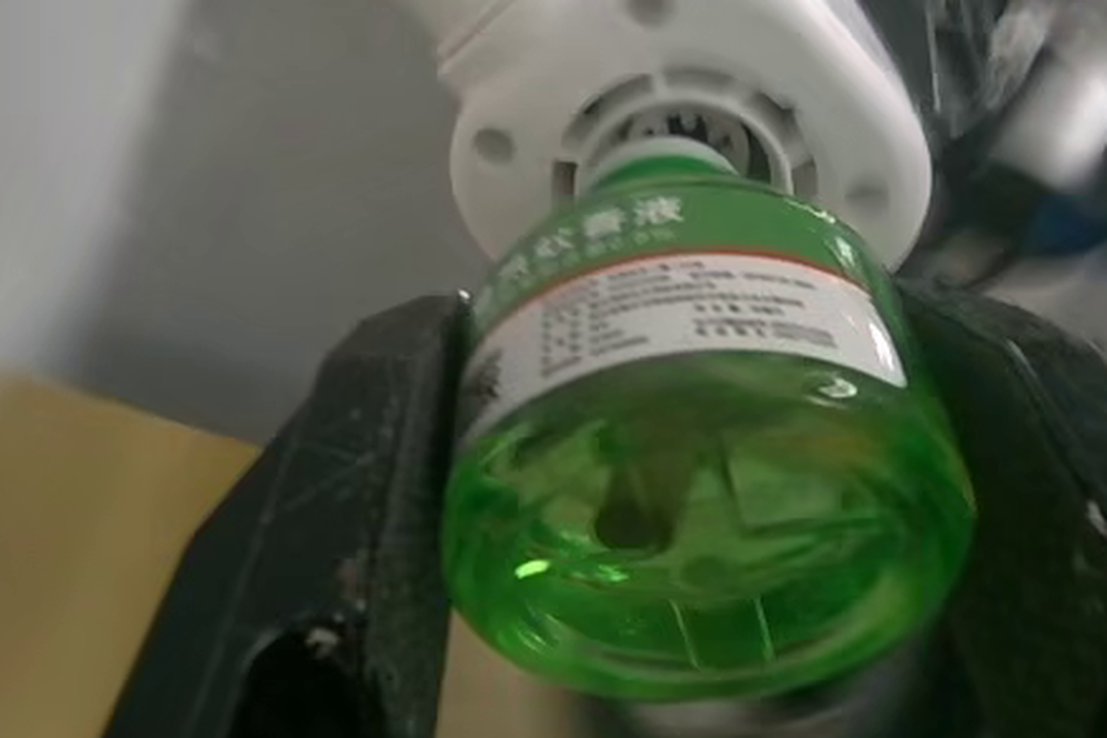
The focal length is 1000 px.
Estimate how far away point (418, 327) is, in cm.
8.3
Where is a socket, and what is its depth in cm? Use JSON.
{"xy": [665, 97], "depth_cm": 11.7}
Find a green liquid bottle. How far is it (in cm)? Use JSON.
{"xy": [701, 476], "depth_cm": 7.3}
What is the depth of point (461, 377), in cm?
8.3
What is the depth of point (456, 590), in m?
0.08
